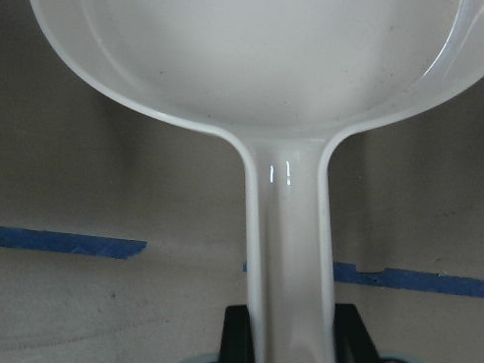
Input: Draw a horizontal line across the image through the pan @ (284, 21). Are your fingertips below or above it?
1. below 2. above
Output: 1
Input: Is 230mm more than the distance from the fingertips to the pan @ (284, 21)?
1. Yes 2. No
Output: 1
